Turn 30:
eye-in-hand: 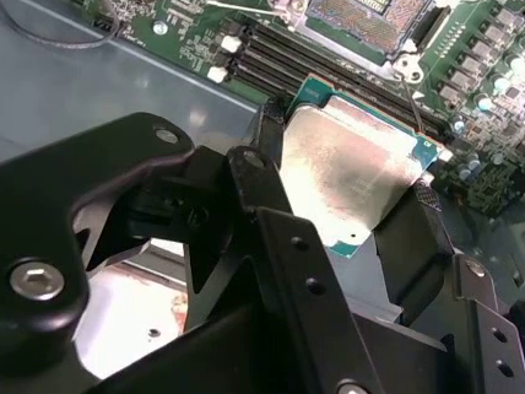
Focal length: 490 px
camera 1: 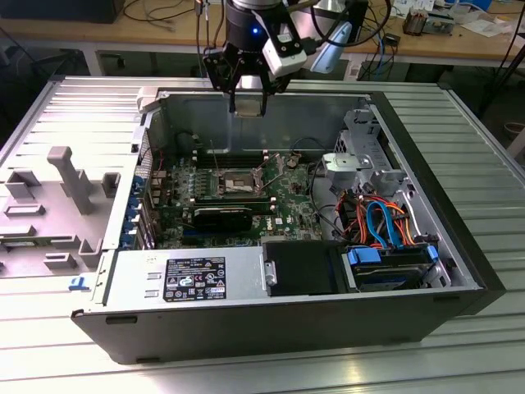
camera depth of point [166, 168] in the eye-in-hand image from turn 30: 4 inches
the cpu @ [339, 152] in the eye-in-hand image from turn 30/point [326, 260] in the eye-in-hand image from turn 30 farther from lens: The cpu @ [339, 152] in the eye-in-hand image from turn 30
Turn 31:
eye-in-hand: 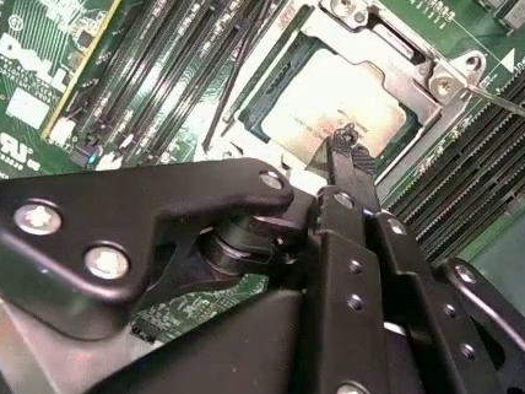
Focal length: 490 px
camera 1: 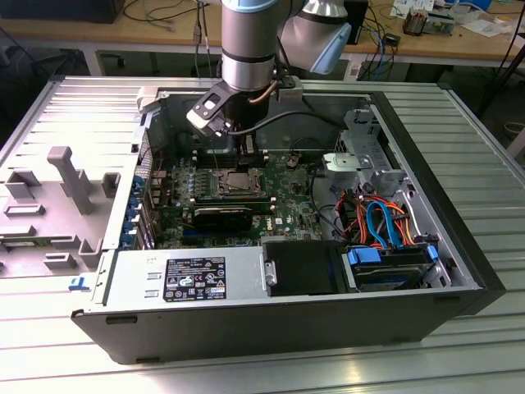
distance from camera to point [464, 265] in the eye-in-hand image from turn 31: 5 inches
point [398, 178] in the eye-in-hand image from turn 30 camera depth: 6 inches
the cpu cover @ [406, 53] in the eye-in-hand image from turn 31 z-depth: 6 inches
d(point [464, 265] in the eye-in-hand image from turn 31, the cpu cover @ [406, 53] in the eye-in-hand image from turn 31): 3 inches
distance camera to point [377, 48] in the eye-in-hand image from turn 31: 6 inches
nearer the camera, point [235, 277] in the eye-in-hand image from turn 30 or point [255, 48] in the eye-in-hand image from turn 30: Point [235, 277] in the eye-in-hand image from turn 30
